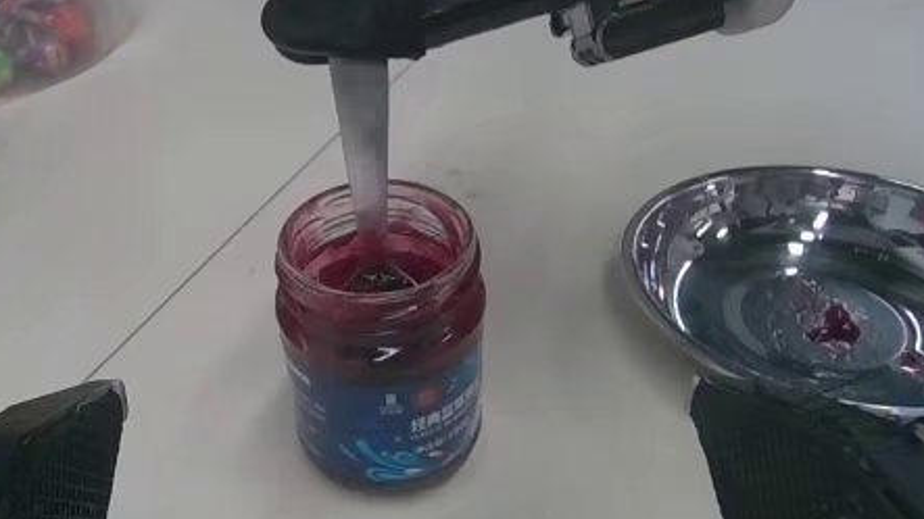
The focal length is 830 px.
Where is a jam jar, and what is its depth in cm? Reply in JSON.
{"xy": [380, 363], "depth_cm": 20.9}
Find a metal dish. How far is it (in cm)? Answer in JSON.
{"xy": [845, 286], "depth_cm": 29.2}
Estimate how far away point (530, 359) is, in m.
0.28
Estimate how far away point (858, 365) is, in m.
0.27
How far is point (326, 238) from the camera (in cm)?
22.3
